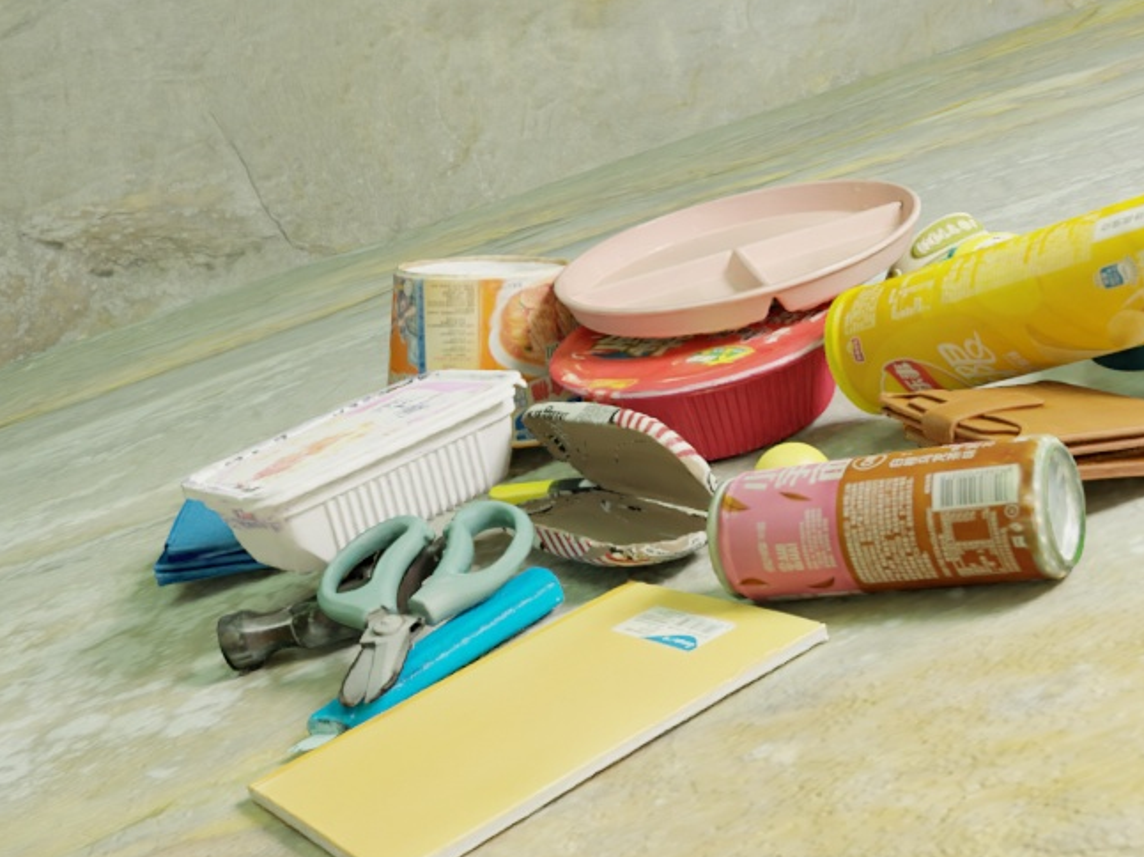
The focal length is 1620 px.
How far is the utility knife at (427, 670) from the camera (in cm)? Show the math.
Edge pixels: (293, 750), (561, 582)
Real size across the view ~ 14.5 cm
Apparent size = sqrt((561 - 293)**2 + (750 - 582)**2) = 316 px
Depth = focal length * real size / apparent size = 1620 * 14.5 / 316 = 74.3 cm
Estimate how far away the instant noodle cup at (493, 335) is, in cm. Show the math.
Edge pixels: (391, 327), (576, 327)
Real size across the view ~ 12.4 cm
Apparent size = 576 - 391 = 185 px
Depth = focal length * real size / apparent size = 1620 * 12.4 / 185 = 108.6 cm
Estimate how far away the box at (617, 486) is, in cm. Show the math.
Edge pixels: (517, 502), (712, 502)
Real size across the view ~ 10.0 cm
Apparent size = 712 - 517 = 195 px
Depth = focal length * real size / apparent size = 1620 * 10.0 / 195 = 83.1 cm
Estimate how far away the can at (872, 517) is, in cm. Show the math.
Edge pixels: (706, 532), (1085, 503)
Real size across the view ~ 15.7 cm
Apparent size = sqrt((1085 - 706)**2 + (532 - 503)**2) = 380 px
Depth = focal length * real size / apparent size = 1620 * 15.7 / 380 = 66.9 cm
